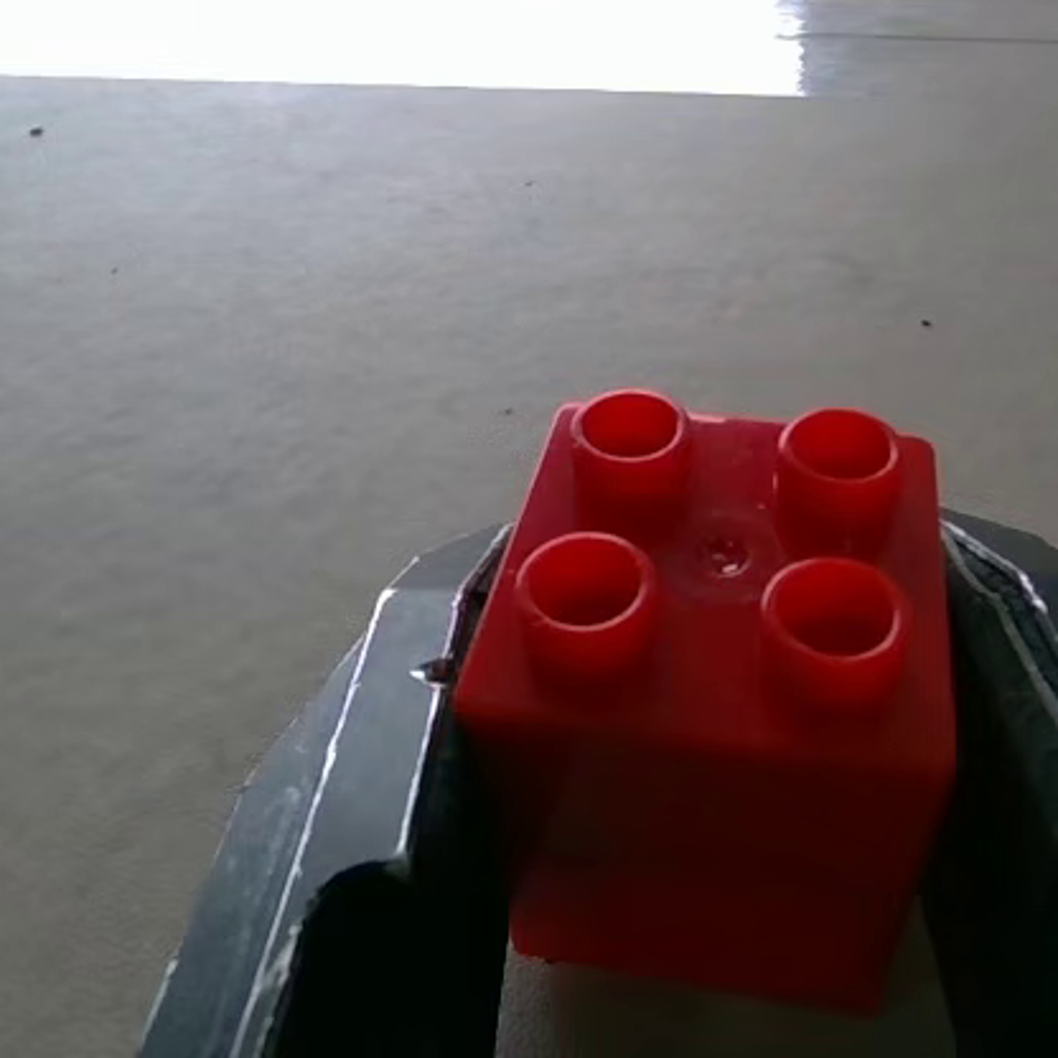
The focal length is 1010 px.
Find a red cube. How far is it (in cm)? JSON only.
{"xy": [713, 690], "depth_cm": 6.5}
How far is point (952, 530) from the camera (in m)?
0.084
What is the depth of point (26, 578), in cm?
12.4
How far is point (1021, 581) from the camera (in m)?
0.074
